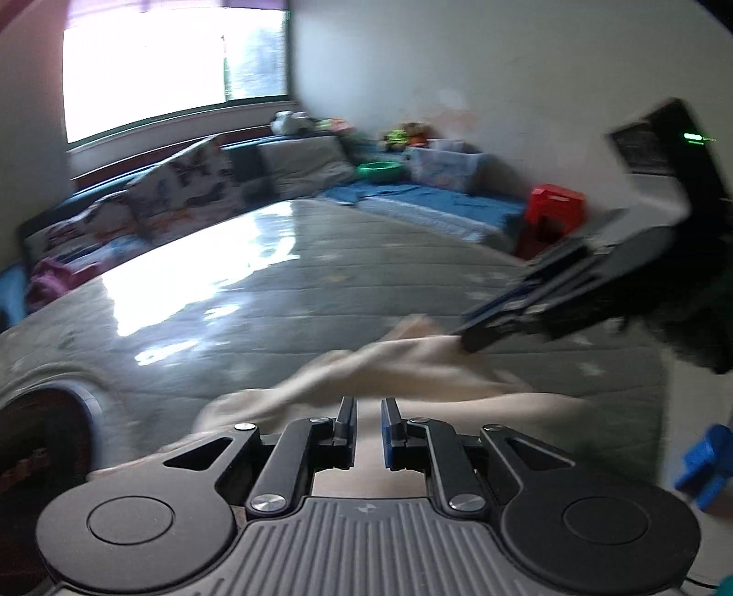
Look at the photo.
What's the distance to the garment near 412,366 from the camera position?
Maybe 0.7 feet.

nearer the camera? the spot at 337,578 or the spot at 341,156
The spot at 337,578 is nearer.

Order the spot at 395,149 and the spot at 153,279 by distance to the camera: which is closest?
The spot at 153,279 is closest.

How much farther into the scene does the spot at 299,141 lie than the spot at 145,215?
by 1.9 feet

